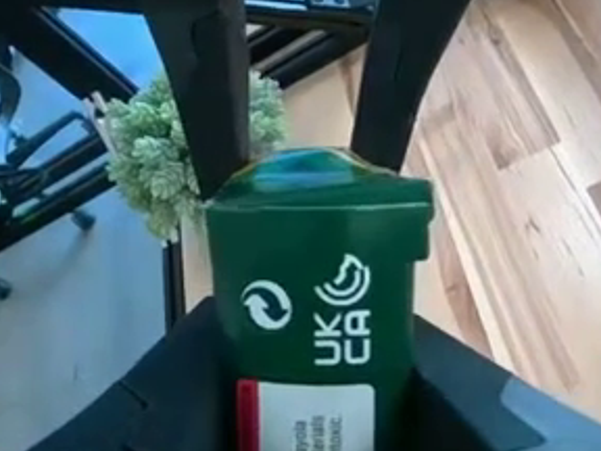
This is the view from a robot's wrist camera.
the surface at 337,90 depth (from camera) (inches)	23
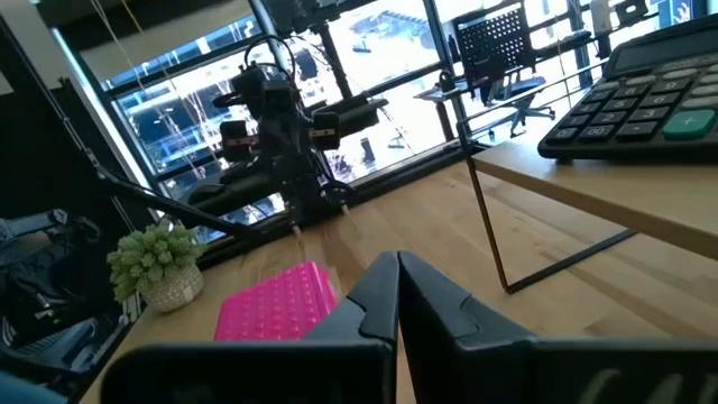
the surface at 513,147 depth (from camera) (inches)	12
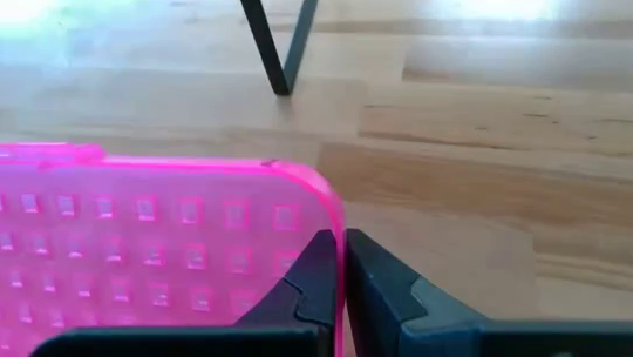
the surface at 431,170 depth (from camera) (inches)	9
